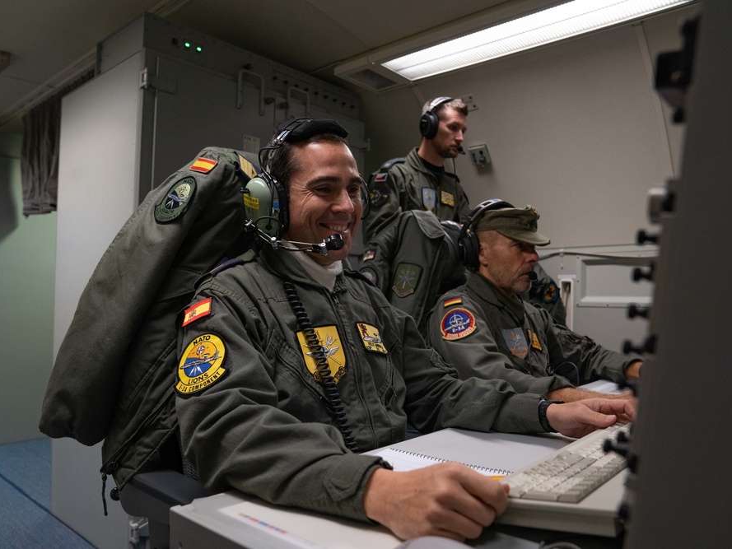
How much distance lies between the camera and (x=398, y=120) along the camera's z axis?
3657mm

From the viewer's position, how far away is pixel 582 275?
325 centimetres

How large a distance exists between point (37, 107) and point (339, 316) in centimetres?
367

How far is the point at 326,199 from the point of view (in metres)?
1.40

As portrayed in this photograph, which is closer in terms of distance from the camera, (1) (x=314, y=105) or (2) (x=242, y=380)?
(2) (x=242, y=380)

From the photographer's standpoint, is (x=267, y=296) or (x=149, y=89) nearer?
(x=267, y=296)

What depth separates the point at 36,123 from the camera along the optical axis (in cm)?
388

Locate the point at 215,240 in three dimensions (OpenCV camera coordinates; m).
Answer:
(-0.37, -0.08, 1.36)

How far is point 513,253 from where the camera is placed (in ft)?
7.22

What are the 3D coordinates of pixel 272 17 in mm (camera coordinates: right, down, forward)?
(-479, -1310, 2811)

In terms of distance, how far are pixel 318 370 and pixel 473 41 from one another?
2207mm

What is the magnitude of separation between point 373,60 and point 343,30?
0.24m

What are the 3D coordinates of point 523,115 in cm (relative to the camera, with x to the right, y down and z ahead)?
(92, -93, 320)

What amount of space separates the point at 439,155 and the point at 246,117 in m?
1.10

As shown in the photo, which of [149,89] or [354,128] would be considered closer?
[149,89]

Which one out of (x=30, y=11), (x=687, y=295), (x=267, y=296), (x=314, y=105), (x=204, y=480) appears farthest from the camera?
(x=314, y=105)

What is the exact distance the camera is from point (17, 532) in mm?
2792

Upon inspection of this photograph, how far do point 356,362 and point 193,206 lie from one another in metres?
0.52

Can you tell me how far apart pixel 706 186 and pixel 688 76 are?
0.08m

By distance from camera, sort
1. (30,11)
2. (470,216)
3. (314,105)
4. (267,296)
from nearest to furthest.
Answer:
1. (267,296)
2. (470,216)
3. (30,11)
4. (314,105)

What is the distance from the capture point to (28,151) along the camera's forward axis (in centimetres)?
391

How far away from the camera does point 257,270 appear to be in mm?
1300

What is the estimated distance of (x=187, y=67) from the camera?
8.51ft
